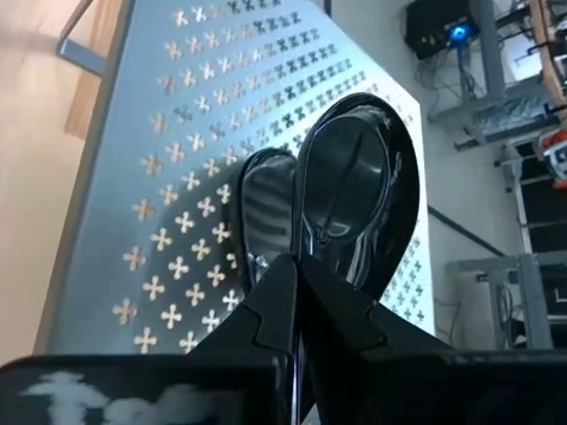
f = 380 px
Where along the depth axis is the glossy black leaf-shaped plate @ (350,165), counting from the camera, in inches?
5.3 inches

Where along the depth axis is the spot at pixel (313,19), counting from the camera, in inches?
8.5 inches

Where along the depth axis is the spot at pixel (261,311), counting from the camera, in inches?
2.8 inches

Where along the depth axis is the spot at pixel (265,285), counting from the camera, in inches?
3.3 inches

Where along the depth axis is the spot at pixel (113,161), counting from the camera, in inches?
4.7 inches

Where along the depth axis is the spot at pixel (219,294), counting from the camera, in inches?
5.4 inches

